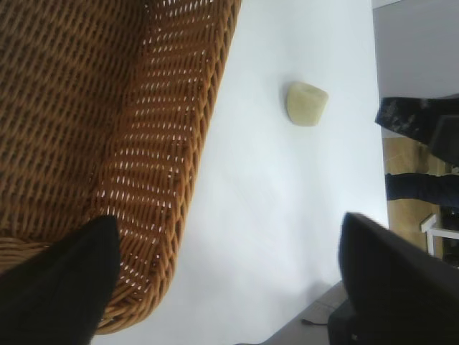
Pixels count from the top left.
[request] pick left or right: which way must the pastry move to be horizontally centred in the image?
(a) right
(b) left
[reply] (b)
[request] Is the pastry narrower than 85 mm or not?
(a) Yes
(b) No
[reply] (a)
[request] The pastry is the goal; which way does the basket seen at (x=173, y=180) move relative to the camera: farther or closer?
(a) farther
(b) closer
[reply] (a)
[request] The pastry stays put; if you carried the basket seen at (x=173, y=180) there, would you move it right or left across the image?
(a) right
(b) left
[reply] (a)
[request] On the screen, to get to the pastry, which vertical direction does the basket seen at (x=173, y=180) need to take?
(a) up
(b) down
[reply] (a)
